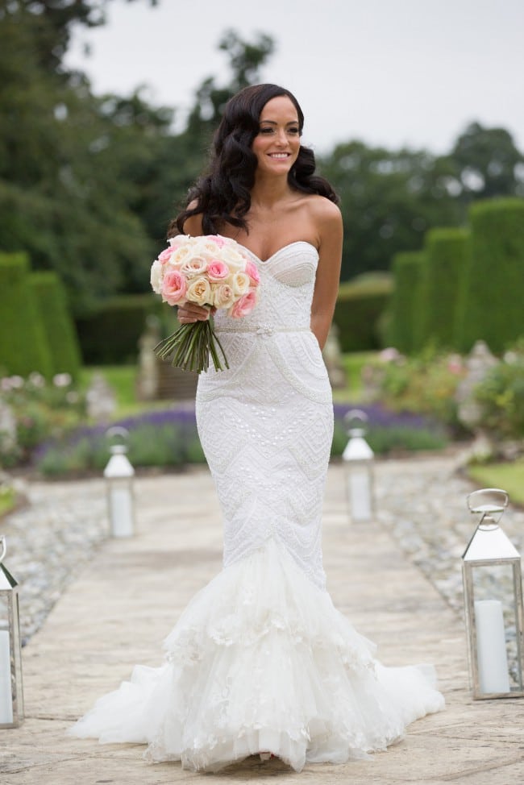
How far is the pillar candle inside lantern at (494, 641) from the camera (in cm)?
434.8
